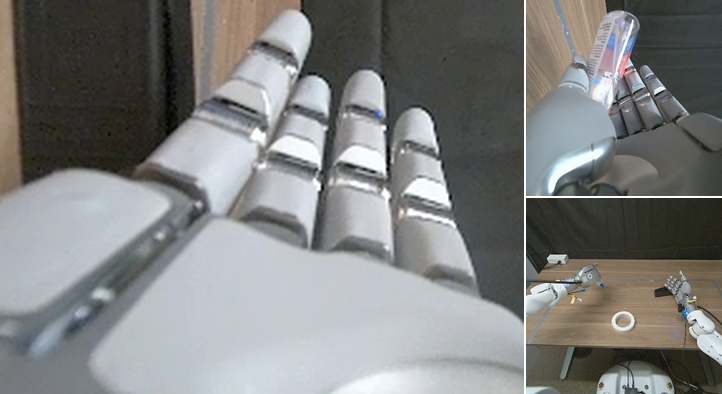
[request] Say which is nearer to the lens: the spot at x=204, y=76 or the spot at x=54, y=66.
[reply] the spot at x=54, y=66
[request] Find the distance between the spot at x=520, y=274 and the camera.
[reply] ~21.7 inches
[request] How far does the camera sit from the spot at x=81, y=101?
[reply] ~7.1 inches
